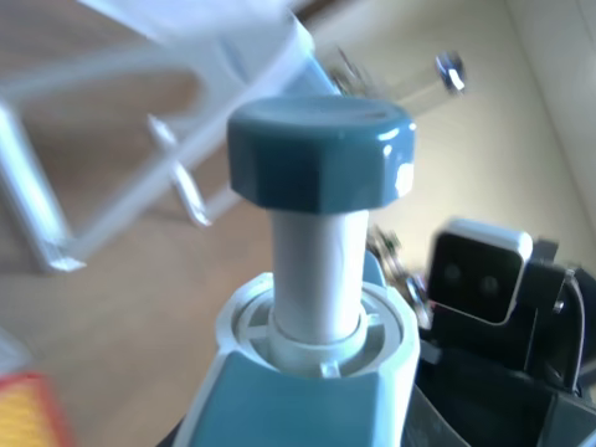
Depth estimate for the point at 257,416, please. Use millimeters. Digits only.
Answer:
61
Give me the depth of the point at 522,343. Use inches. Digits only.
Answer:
8
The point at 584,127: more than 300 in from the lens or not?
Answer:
No.
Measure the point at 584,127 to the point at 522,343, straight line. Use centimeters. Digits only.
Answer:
391
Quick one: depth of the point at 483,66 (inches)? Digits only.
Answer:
141
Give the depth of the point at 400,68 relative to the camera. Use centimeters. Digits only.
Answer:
360
